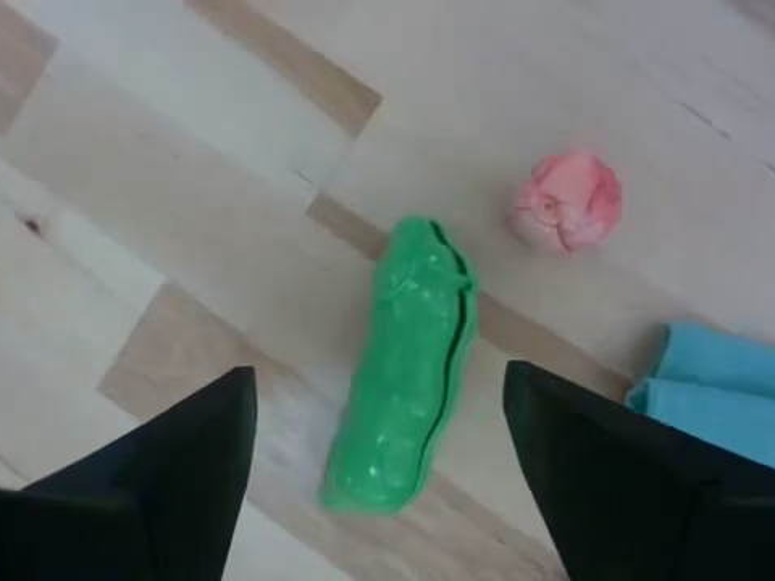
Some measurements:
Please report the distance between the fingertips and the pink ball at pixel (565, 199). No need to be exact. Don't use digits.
seven centimetres
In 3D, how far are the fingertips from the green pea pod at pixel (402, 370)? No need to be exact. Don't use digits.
three centimetres
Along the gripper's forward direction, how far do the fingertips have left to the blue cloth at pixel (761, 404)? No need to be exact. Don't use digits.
three centimetres
